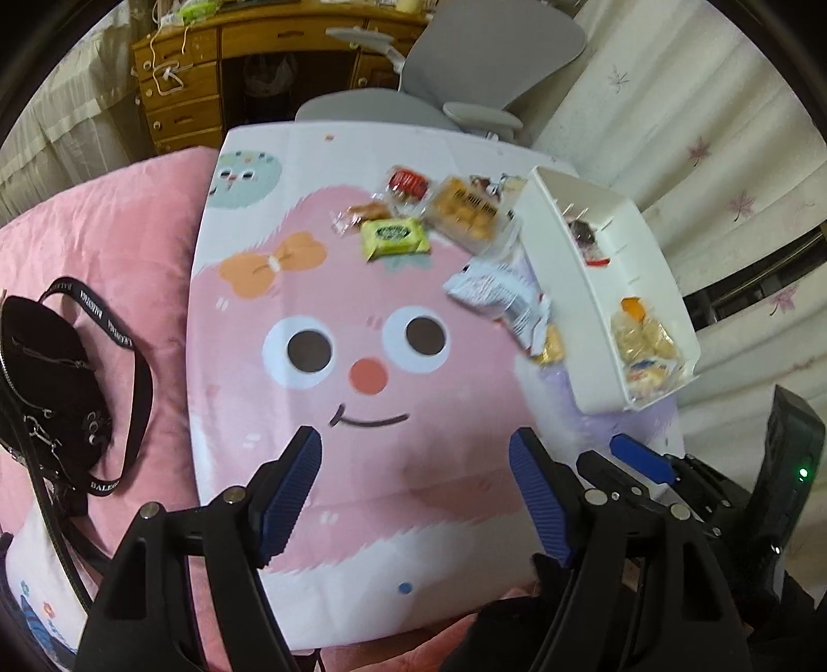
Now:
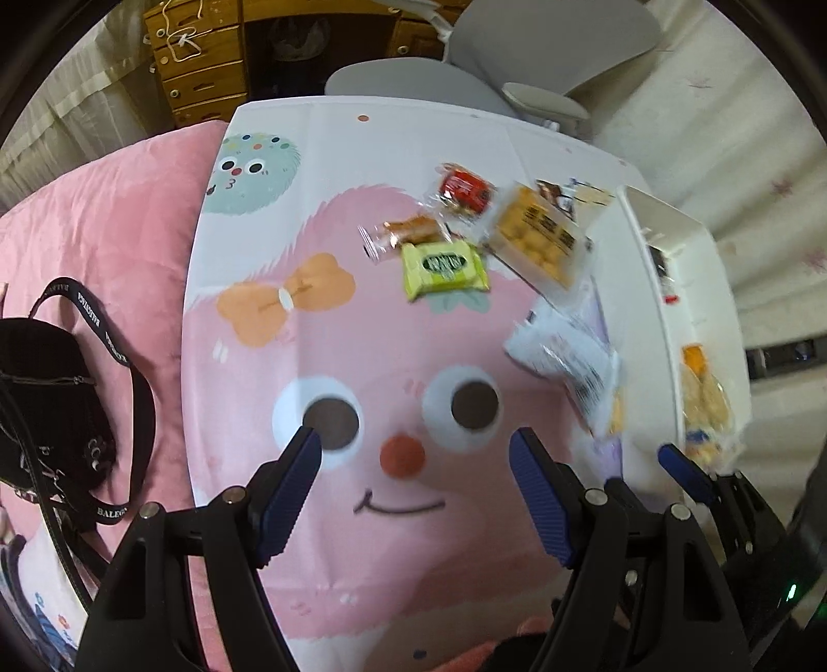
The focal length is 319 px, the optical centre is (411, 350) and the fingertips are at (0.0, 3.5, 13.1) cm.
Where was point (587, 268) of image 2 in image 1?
[512, 232]
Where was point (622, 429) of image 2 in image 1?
[561, 357]
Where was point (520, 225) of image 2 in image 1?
[452, 204]
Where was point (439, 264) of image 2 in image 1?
[388, 233]
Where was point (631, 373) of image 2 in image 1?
[563, 312]
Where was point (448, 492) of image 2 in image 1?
[411, 406]
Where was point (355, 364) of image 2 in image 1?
[328, 306]
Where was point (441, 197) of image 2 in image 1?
[390, 189]
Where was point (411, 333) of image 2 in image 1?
[370, 284]
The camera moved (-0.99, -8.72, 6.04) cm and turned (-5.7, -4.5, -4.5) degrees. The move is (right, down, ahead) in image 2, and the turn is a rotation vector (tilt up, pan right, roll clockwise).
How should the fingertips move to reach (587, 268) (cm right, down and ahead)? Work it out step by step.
Match in image 1: (512, 232)
Lens distortion: large, but it mostly cancels out here
With the camera's turn undone = (512, 232) rotated by (5.7, 4.5, 4.5) degrees = (556, 200)
Parallax in y = 200 - 268 = -68 px
Pixels from centre = 200 - 350 = -150 px
Depth = (focal length * move down - pixels from centre * move ahead) / parallax = (319 * (-8.72) - (-150) * 6.04) / (-68) = (-2781.68 - (-906)) / (-68) = -1875.68 / (-68) = 27.6 cm
Right of the camera ~ 17.6 cm
Down from the camera ~ -8.2 cm
From the fingertips = (right, down, depth) - fingertips = (17.6, -8.2, 27.6) - (0.0, 3.5, 13.1) = (17.6, -11.7, 14.5) cm
Between the fingers? no
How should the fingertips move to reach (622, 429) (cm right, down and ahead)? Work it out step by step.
Match in image 1: (561, 357)
Lens distortion: too large to triangulate
Estimated depth ~ 27.1 cm
Right of the camera ~ 21.8 cm
Down from the camera ~ 8.2 cm
From the fingertips = (right, down, depth) - fingertips = (21.8, 8.2, 27.1) - (0.0, 3.5, 13.1) = (21.8, 4.7, 14.0) cm
Between the fingers? no
